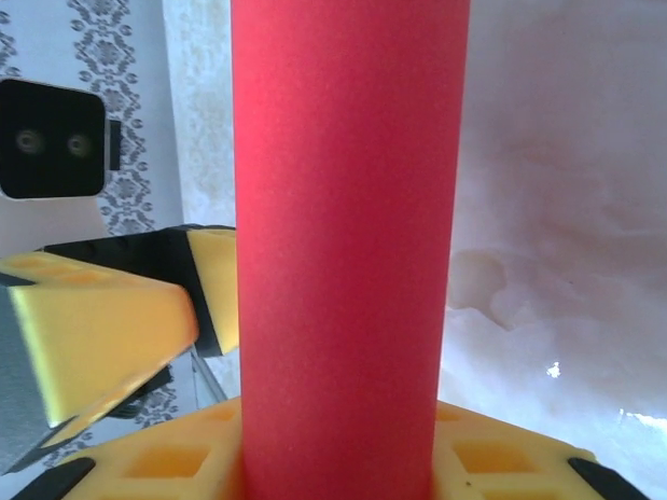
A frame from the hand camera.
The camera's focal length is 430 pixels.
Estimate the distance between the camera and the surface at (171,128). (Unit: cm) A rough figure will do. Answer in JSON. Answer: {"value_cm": 58}
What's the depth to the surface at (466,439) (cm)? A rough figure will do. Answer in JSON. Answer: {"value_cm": 7}
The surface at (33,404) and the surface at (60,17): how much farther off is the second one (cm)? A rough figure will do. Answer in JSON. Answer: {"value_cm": 41}
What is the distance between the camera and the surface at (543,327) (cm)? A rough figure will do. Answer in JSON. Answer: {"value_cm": 14}
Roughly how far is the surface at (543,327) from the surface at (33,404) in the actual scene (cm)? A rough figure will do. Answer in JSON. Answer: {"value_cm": 14}
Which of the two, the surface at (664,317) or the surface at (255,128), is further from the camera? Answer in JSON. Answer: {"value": "surface at (664,317)"}
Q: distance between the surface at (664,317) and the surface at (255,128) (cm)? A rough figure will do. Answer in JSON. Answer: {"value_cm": 11}
